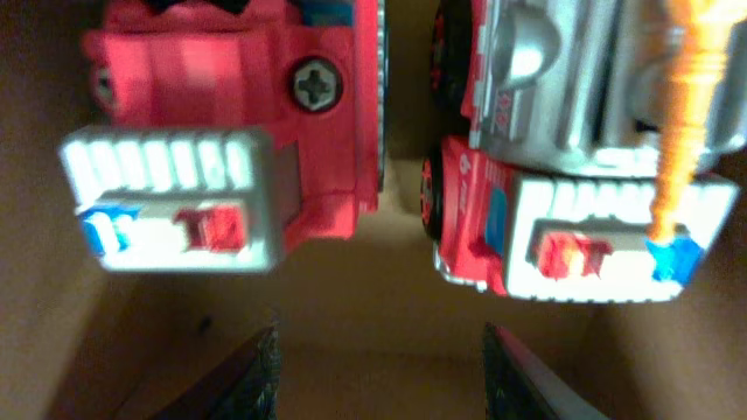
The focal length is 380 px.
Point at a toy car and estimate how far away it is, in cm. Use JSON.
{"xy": [239, 88], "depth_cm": 6.5}
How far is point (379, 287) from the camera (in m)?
0.160
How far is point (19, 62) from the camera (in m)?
0.085
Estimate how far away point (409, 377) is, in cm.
15.6
